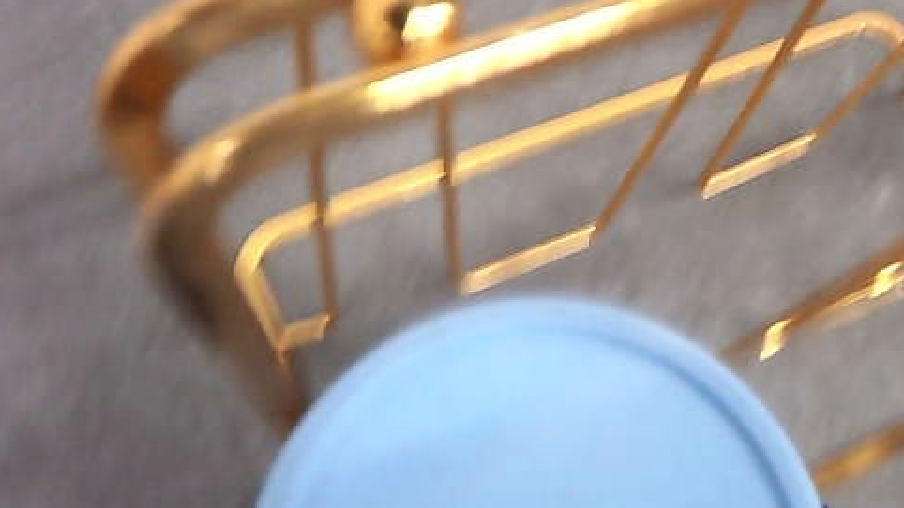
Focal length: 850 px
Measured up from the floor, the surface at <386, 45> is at 5.6 inches.
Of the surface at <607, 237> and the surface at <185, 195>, the surface at <607, 237> is lower.
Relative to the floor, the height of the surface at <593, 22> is 5.3 inches.
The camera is 9.2 inches above the floor.
